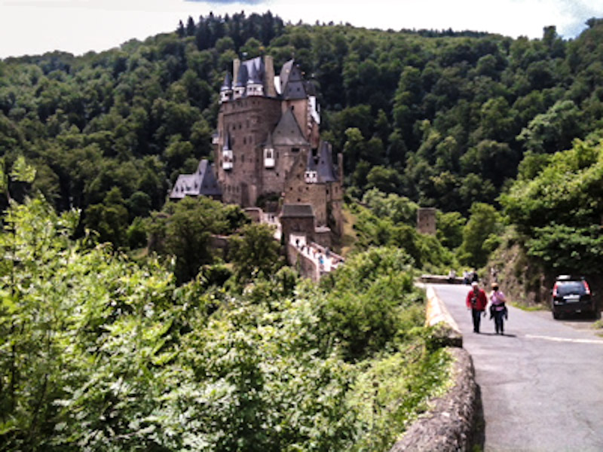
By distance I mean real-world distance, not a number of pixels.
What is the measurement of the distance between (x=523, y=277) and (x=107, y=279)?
18639 mm

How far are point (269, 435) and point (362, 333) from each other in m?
8.21

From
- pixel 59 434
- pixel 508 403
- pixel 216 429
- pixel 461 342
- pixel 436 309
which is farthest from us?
pixel 436 309

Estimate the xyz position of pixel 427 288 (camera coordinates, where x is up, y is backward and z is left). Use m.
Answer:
(-2.03, -22.50, -4.12)

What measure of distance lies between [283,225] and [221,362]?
156ft

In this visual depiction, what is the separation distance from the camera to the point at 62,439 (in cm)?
603

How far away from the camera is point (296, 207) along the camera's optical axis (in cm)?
5600

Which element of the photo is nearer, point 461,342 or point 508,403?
point 508,403

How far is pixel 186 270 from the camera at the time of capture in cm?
5369

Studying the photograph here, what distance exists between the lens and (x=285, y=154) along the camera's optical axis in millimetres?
67688

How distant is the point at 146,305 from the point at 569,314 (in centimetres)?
1394

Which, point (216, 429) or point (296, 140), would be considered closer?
point (216, 429)

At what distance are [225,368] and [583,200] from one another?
16435 millimetres

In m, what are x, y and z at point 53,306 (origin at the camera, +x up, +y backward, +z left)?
(-0.69, -5.92, 2.13)

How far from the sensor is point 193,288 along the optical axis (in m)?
9.64

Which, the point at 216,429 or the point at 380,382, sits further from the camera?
the point at 380,382

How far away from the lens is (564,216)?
21.8 metres

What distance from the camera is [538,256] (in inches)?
891

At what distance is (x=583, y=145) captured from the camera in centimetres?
2416

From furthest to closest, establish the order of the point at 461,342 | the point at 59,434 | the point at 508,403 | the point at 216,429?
the point at 461,342 → the point at 508,403 → the point at 216,429 → the point at 59,434

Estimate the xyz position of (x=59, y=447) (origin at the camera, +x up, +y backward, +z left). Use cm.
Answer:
(-197, -613, 216)

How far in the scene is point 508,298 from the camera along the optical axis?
84.2ft

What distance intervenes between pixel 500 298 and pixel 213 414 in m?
8.80
